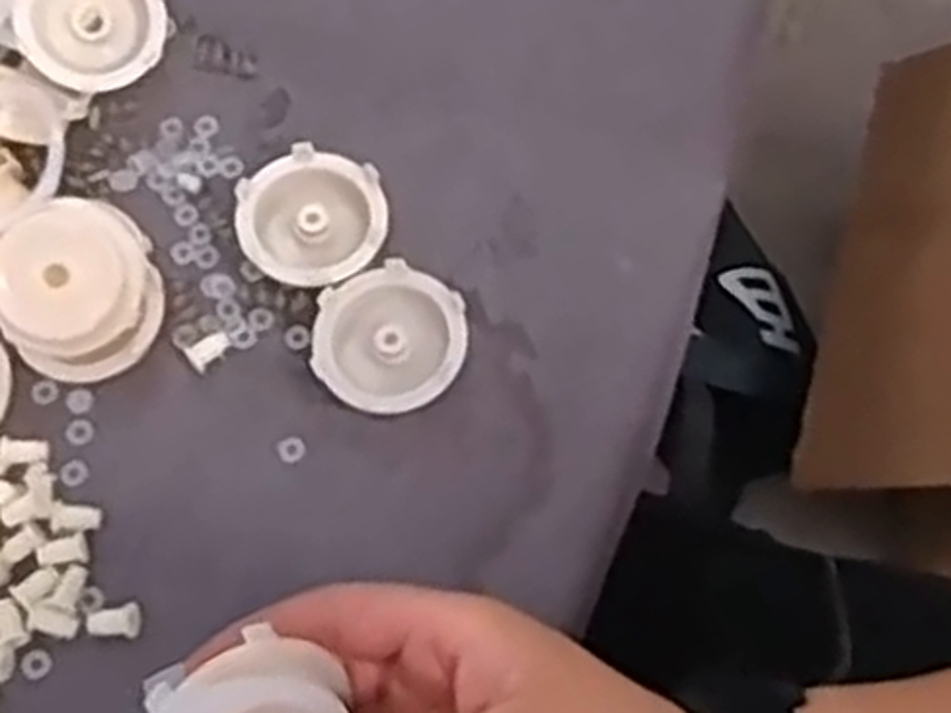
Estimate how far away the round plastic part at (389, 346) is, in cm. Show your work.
Opposite edges: (311, 335), (470, 335)
Real size ≈ 5.8 cm
Apparent size = 470 - 311 = 159 px
Focal length ≈ 1360 px
Distance from the camera = focal length * real size / apparent size = 1360 * 5.8 / 159 = 49.6 cm
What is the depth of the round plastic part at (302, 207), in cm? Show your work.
Opposite edges: (234, 215), (389, 215)
Real size ≈ 5.8 cm
Apparent size = 389 - 234 = 155 px
Distance from the camera = focal length * real size / apparent size = 1360 * 5.8 / 155 = 50.9 cm
